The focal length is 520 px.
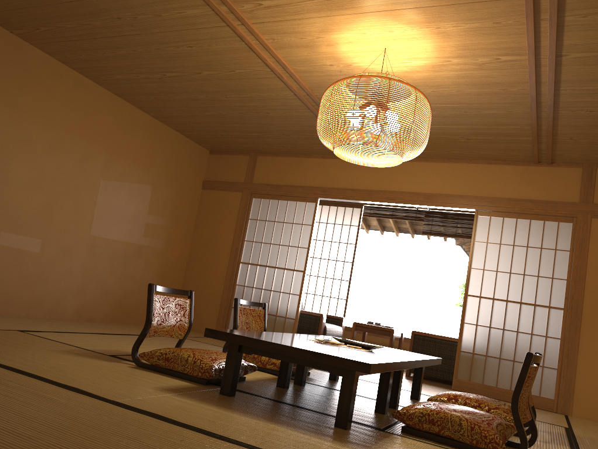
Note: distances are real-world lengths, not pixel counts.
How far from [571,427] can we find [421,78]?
303 centimetres

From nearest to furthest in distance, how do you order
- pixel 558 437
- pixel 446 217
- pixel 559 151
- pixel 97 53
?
1. pixel 558 437
2. pixel 97 53
3. pixel 559 151
4. pixel 446 217

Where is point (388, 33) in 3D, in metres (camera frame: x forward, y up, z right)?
(3.59, 1.31, 0.62)

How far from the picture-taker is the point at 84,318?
18.6 ft

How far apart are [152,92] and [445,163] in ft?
10.9

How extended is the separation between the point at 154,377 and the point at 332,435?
123 cm

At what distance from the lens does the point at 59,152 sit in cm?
522

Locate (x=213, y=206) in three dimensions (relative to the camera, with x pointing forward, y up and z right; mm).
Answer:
(7189, 250, -1179)

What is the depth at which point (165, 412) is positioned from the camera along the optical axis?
7.56ft

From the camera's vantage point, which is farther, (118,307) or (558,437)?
(118,307)

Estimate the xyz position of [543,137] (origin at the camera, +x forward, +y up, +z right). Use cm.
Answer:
(486, 81, 228)

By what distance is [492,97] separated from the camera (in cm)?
425

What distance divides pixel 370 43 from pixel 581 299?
10.8 ft

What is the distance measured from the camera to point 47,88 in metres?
5.05

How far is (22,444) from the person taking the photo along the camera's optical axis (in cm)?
160

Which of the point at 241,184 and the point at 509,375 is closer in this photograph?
the point at 241,184

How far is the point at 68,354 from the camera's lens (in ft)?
11.2

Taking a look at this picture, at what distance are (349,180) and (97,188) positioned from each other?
9.57ft

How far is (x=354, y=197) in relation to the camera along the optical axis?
6.32m

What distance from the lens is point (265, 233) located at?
33.0 ft

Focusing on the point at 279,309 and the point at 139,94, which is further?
the point at 279,309

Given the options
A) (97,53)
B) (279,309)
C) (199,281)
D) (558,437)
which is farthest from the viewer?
(279,309)

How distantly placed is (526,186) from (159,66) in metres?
3.91
